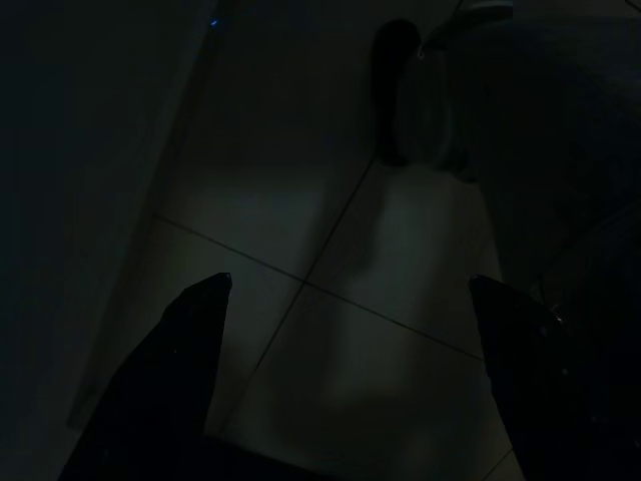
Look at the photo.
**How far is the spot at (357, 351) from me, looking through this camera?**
The depth is 647 millimetres.

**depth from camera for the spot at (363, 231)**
It's about 576 millimetres away.

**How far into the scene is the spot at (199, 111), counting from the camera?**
About 486 millimetres from the camera.

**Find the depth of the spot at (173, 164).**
507 millimetres from the camera.

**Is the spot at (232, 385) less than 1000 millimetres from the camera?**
Yes.

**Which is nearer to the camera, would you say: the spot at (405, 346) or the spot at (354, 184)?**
Going with the spot at (354, 184).

